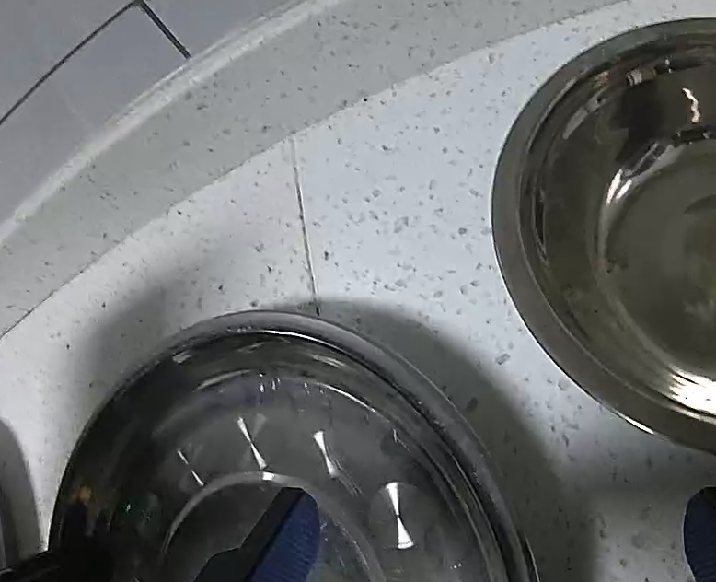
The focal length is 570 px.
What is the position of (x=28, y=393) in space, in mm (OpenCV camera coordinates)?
(-325, 86, 473)

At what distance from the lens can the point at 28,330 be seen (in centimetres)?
51.2

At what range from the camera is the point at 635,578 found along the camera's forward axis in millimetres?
197

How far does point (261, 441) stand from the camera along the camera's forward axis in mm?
315

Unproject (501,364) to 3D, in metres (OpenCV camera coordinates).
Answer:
(0.070, 0.036, 0.269)

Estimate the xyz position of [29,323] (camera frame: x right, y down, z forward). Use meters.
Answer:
(-0.345, 0.023, 0.514)

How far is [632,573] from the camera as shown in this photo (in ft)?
0.653

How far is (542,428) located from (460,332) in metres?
0.066

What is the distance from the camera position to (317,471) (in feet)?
0.962

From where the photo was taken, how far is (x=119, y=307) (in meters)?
0.438

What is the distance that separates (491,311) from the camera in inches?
11.13

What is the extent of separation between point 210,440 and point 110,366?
14.2 centimetres

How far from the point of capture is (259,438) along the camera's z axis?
31.6 centimetres

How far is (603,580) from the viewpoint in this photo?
0.204m
